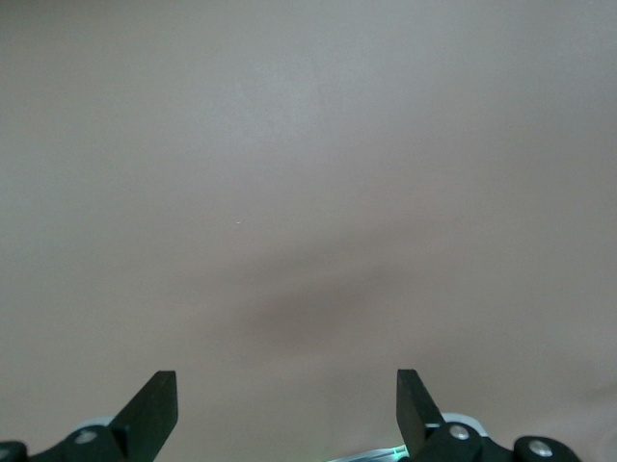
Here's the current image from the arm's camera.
- Find the distance between pixel column 541, row 61 and the camera.
[1] 59 mm
[2] 260 mm
[3] 124 mm
[4] 547 mm
- [4]
- Depth reading at pixel column 133, row 359?
[1] 622 mm
[2] 404 mm
- [1]
- Depth to pixel column 337, row 55, please.
[1] 1992 mm
[2] 3830 mm
[3] 1036 mm
[4] 539 mm
- [4]
- Tell me how far into the scene pixel column 510, row 119 sits, measured from the camera.
[1] 236 mm
[2] 562 mm
[3] 364 mm
[4] 152 mm
- [2]
- What's the distance to pixel column 374, row 260 from the camera position?
[1] 325 mm
[2] 95 mm
[3] 176 mm
[4] 600 mm
- [4]
- Give the depth of pixel column 489, row 36 relative to the camera.
[1] 539 mm
[2] 1127 mm
- [1]
- How far away from the viewer does pixel column 501, row 46 sit?
[1] 1133 mm
[2] 2371 mm
[3] 542 mm
[4] 259 mm
- [3]
